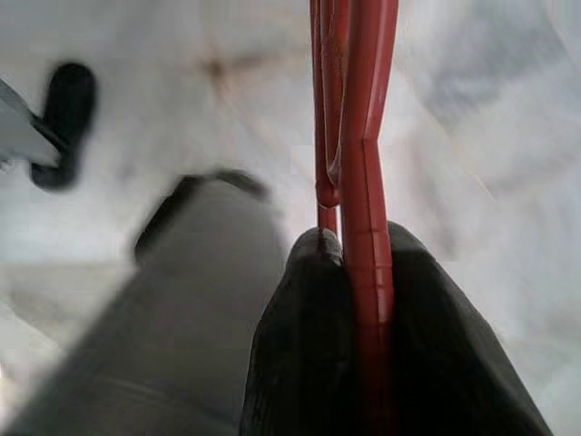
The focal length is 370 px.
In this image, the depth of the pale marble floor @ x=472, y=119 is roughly 661 millimeters.
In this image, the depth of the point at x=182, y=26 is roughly 548 millimeters.
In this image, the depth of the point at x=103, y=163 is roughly 573 millimeters.
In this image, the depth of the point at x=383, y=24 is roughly 62 millimeters.
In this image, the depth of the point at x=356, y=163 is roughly 64 millimeters.
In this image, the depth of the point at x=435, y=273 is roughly 63 millimeters.
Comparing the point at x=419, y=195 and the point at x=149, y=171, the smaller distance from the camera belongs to the point at x=149, y=171.
